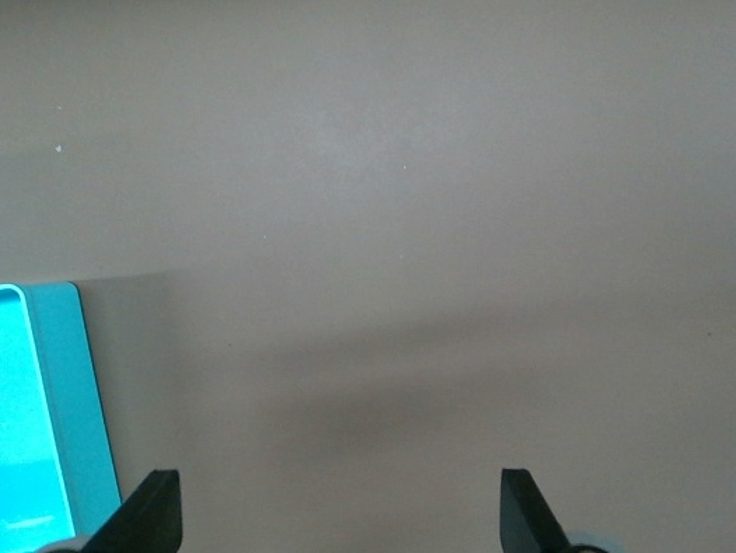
The spot at pixel column 704, row 318 — depth?
57.2 centimeters

Can you tell if the spot at pixel column 473, row 396 is more than 100 centimeters away from the camera? Yes or no?
No

What depth would a depth sensor at the camera report for the spot at pixel column 251, row 524?
61.7 centimeters

What's the z-distance of the spot at pixel column 256, row 539 from the camera?
61.9 centimeters

Give me the depth of the spot at pixel column 574, row 28.
54.0 centimeters

For the log: distance between the spot at pixel column 574, row 28 and the spot at pixel column 704, row 318?
33.4 centimeters

Could you estimate how far the spot at pixel column 619, row 482 is from the camera?
59.8 centimeters

